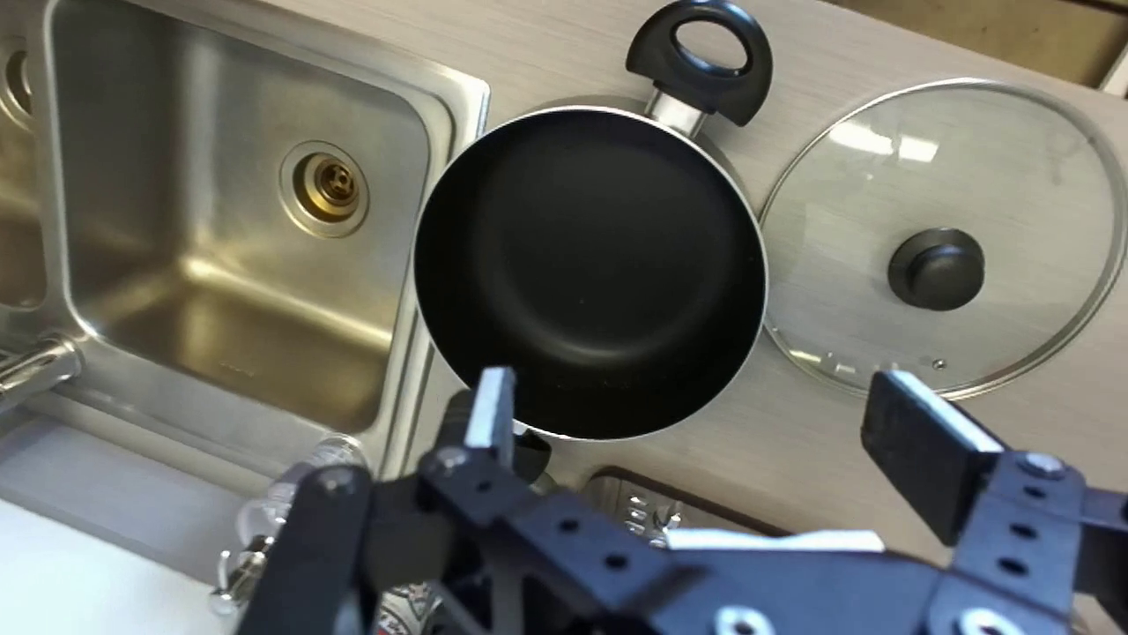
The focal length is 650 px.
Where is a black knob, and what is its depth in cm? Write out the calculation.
Position in the image: (938, 267)
Endpoints: (936, 228), (936, 310)
Size in the image = 310 − 228 = 82 px
Physical size ≈ 5.7 cm
Depth = focal length × physical size / size in the image = 650 × 5.7 / 82 = 45.2 cm
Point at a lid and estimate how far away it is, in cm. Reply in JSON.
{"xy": [946, 226], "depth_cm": 47.5}
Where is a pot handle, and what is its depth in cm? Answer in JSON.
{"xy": [718, 89], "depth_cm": 36.4}
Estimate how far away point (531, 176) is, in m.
0.52
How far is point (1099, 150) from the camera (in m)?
0.43
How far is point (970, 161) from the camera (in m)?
0.45
